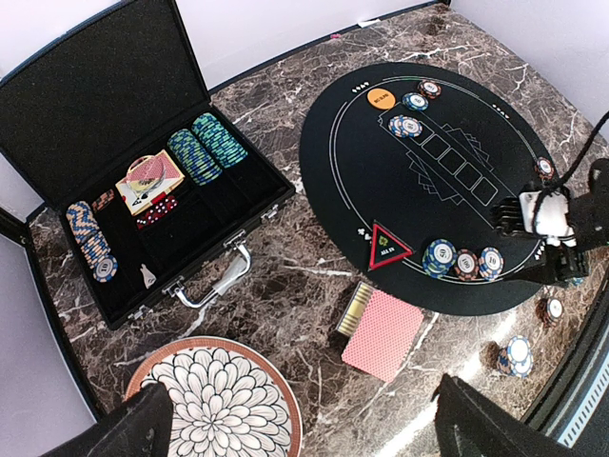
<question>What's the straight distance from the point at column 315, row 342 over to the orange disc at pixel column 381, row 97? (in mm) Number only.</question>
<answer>411</answer>
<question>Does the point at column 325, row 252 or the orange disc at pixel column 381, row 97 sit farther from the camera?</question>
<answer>orange disc at pixel column 381, row 97</answer>
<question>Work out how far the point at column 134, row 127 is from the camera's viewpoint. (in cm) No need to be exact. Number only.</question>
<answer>42</answer>
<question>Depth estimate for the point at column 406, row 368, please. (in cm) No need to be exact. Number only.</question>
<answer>36</answer>
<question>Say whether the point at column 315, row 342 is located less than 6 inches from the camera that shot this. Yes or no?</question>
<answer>No.</answer>
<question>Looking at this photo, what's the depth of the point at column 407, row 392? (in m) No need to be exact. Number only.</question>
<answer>0.35</answer>
